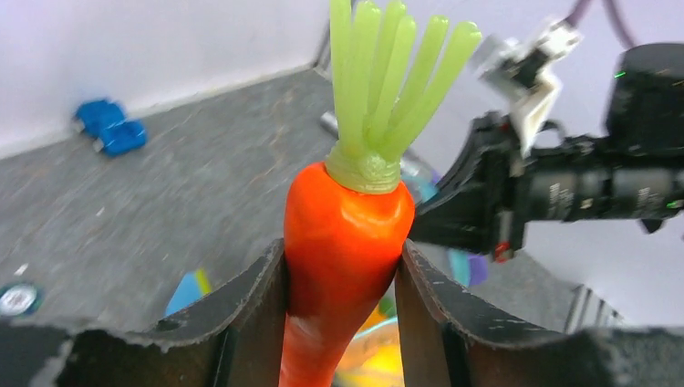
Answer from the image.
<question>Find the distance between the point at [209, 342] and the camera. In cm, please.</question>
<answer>Roughly 5.8 cm.</answer>
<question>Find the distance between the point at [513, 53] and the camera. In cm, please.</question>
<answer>Roughly 23.7 cm.</answer>
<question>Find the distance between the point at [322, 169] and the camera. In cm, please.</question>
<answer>Roughly 12.1 cm.</answer>
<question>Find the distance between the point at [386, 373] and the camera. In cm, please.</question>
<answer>Roughly 37.9 cm.</answer>
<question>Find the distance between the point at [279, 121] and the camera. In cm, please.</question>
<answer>Roughly 71.1 cm.</answer>
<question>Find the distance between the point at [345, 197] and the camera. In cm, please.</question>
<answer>Roughly 11.4 cm.</answer>
